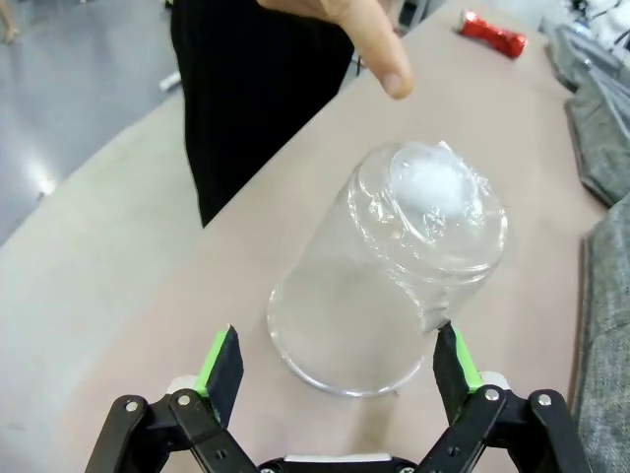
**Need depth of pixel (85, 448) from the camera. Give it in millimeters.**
129 mm

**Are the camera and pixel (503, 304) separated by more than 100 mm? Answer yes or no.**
yes

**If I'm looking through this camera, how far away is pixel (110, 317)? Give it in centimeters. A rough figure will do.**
96 cm

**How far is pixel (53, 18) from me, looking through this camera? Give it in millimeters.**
2028 mm

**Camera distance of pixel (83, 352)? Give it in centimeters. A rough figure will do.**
88 cm

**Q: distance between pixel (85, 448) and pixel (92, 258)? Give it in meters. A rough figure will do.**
1.13 m

